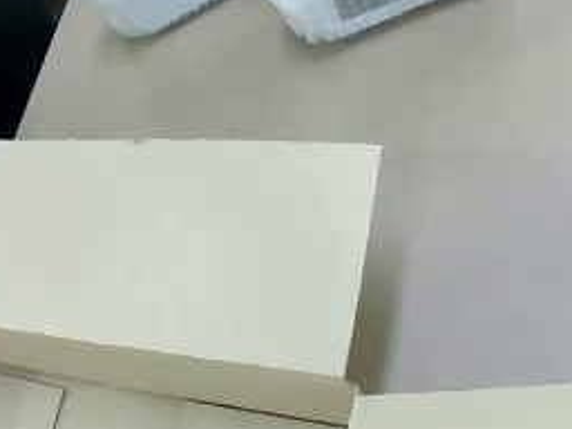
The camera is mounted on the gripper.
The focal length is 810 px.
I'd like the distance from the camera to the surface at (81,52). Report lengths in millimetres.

661 millimetres.

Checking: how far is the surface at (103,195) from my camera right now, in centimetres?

44.5 centimetres.

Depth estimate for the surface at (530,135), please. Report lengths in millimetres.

509 millimetres.

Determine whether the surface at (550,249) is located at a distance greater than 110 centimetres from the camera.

No.

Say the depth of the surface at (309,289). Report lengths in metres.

0.386 metres.

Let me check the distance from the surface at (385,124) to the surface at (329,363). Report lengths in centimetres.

22.2 centimetres.

